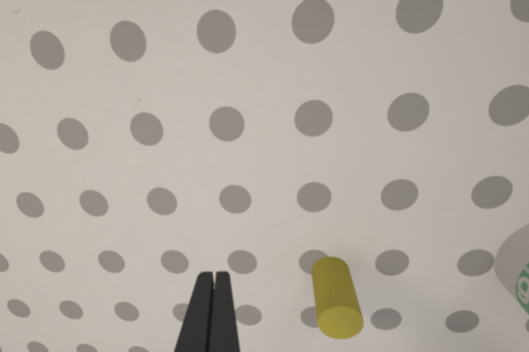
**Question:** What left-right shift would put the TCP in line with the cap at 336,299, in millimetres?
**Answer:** right 46

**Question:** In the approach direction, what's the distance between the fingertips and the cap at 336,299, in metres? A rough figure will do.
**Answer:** 0.02

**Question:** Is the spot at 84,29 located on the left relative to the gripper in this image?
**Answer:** Yep

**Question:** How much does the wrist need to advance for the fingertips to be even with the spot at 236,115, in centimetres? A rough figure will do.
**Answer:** 7

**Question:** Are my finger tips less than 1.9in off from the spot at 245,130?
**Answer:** Nope

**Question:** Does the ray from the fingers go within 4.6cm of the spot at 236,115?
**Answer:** Yep

